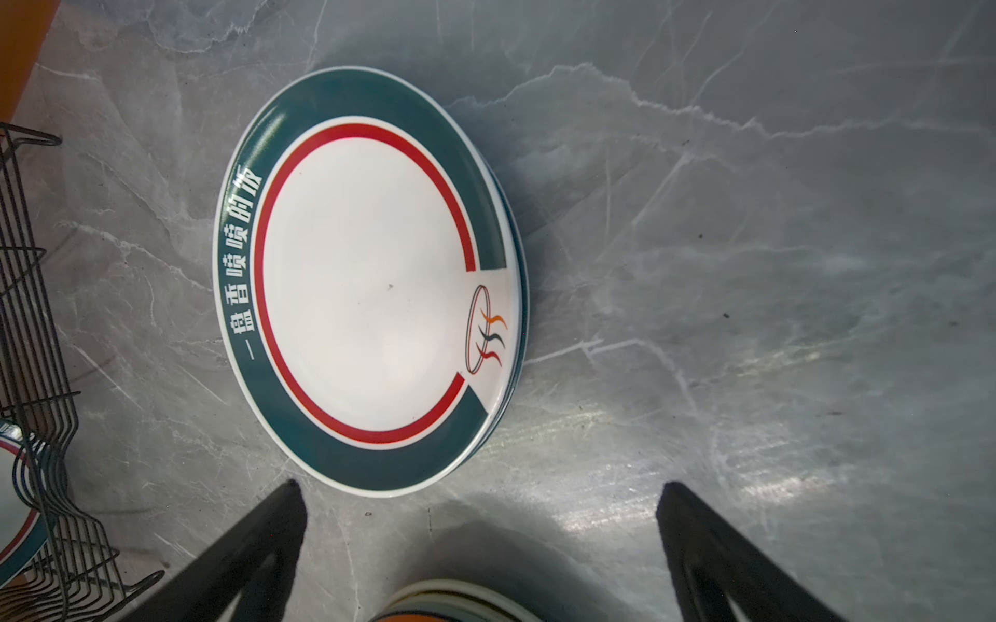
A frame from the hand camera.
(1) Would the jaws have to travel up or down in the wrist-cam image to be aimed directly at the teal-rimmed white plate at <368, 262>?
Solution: up
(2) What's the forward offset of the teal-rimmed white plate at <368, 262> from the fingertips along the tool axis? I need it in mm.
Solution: 103 millimetres
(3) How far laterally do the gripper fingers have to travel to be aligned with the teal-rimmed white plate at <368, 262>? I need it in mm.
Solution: left: 57 millimetres
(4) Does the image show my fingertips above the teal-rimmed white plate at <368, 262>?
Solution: no
